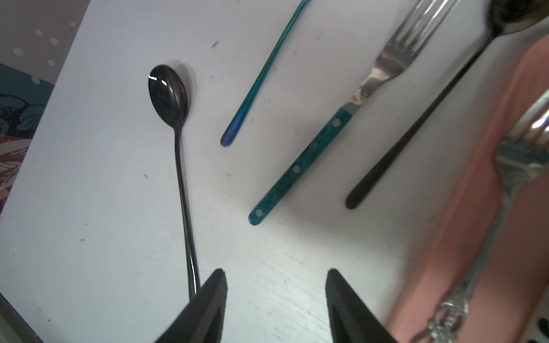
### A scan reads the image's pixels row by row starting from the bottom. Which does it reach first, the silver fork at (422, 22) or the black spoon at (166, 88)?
the black spoon

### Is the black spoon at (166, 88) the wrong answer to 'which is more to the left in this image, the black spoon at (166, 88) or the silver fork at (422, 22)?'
no

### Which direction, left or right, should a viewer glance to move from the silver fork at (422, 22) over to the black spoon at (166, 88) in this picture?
left

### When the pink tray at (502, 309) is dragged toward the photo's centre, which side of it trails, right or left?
right

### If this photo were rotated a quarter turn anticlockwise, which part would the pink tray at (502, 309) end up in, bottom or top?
top

